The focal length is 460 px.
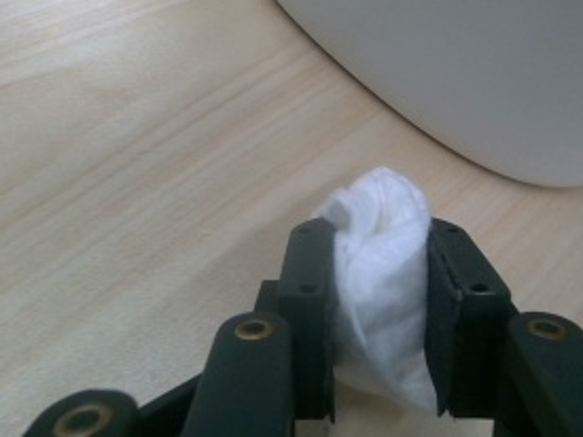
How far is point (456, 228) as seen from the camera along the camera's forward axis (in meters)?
0.094

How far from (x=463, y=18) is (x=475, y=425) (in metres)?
0.098

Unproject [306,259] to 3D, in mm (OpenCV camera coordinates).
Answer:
(3, 8, 85)

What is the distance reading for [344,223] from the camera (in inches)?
3.90

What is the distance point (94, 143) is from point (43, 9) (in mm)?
57

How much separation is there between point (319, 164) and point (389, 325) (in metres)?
0.063

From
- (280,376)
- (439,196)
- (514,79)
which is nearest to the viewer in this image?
(280,376)

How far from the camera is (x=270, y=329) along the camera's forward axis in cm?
7.0

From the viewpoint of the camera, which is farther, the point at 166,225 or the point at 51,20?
the point at 51,20

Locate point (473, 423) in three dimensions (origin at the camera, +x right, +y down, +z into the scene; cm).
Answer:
(3.9, 4.4, 9.4)

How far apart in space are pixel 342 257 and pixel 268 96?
7.6 centimetres

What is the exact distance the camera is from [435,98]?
136 millimetres

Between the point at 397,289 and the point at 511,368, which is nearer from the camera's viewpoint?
the point at 511,368

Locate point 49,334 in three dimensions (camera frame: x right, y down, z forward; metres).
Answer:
(-0.053, 0.026, 0.106)

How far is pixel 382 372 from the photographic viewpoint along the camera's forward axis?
0.275ft

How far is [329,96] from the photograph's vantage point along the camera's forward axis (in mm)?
152

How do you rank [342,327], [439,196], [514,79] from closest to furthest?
[342,327] → [514,79] → [439,196]

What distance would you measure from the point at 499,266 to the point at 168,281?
0.292 ft

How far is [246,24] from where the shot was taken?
0.164 metres

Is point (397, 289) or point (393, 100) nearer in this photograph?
point (397, 289)

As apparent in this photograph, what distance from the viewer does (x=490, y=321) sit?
7.3cm

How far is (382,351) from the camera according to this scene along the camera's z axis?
8.6 centimetres

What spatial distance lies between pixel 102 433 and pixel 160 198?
79mm
